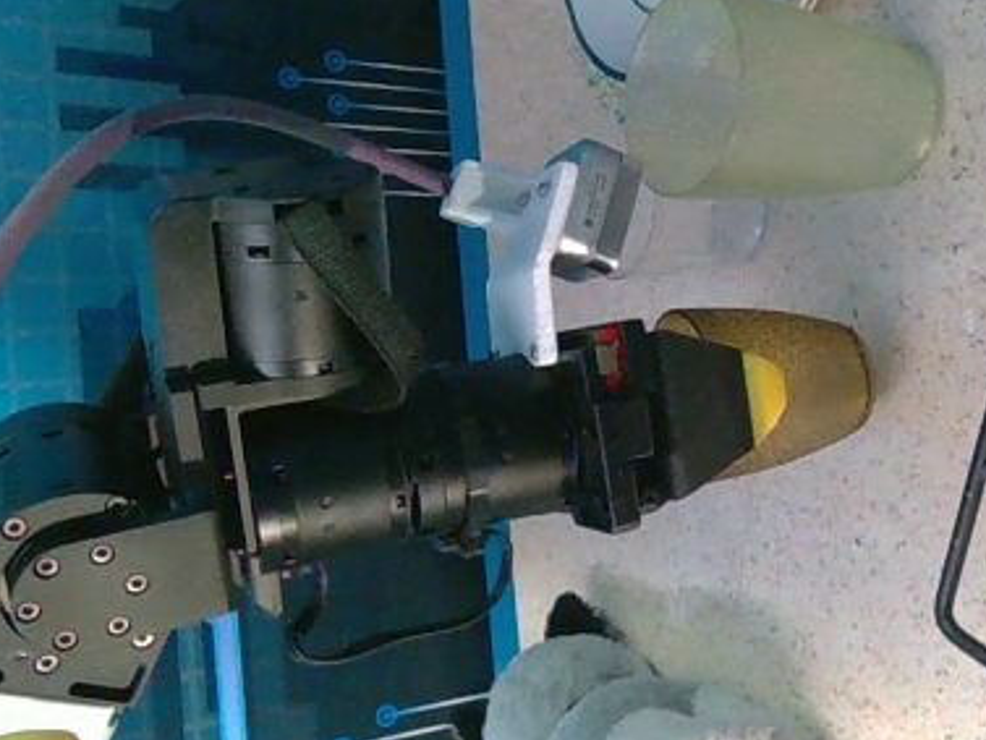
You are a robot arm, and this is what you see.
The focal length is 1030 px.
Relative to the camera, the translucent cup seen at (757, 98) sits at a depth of 14 in.
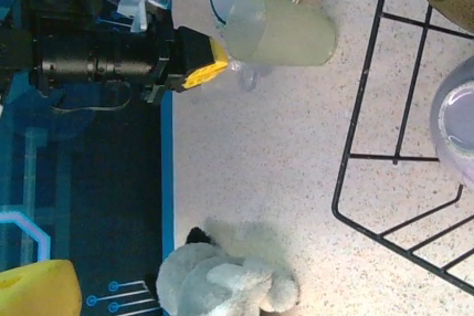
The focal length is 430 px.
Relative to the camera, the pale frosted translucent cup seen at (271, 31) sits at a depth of 17 in.
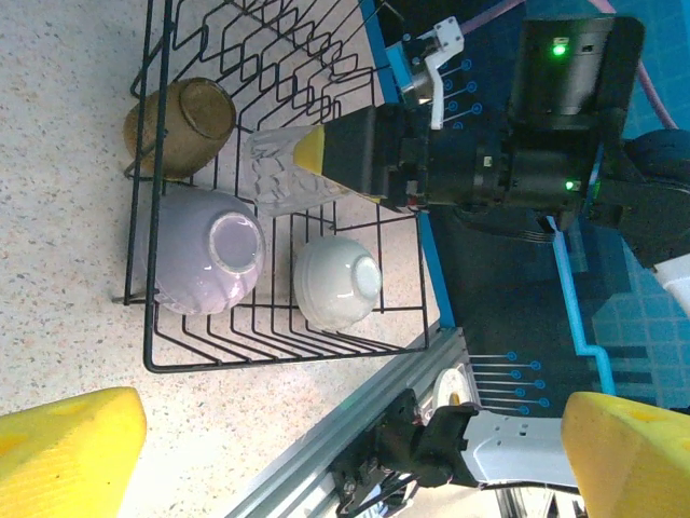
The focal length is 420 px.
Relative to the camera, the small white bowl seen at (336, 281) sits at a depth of 18 in.
